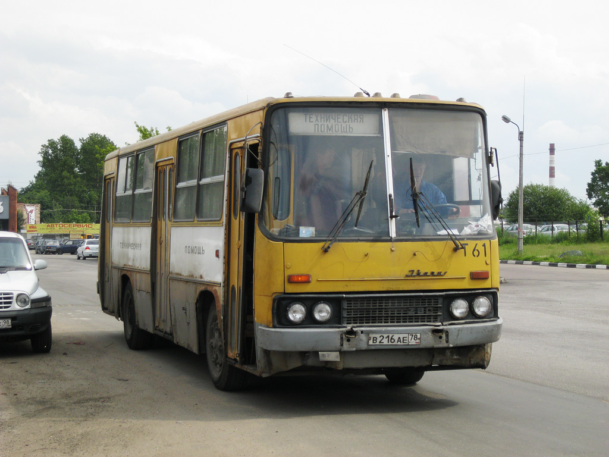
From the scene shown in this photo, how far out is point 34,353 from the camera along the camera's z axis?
10617 millimetres

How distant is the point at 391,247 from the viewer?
6.56 metres

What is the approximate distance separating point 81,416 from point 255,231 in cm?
222

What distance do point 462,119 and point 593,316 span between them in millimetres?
8853

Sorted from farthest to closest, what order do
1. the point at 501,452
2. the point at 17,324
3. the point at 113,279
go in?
the point at 113,279 → the point at 17,324 → the point at 501,452

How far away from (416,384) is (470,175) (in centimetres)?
247

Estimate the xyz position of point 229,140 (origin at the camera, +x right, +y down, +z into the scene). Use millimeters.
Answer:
(-755, -894, 7730)

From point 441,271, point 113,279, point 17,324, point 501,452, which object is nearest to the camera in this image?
point 501,452

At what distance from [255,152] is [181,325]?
2.78 m

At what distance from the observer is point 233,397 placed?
746cm

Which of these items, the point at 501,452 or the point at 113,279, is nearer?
the point at 501,452

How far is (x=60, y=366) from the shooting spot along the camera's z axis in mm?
9523

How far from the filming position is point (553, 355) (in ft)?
33.5

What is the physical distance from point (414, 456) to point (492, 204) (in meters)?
2.82

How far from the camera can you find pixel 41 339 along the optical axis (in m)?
10.5

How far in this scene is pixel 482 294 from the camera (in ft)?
22.2

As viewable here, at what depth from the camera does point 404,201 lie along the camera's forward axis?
22.0 feet

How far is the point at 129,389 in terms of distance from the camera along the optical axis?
799 cm

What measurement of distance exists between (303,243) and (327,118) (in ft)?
3.82

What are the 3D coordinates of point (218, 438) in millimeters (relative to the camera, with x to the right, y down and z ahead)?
(-654, 1601, 5816)

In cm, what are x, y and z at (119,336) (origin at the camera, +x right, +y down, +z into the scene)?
(-312, 182, 1290)

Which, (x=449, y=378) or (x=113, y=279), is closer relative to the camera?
(x=449, y=378)

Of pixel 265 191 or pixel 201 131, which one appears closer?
pixel 265 191
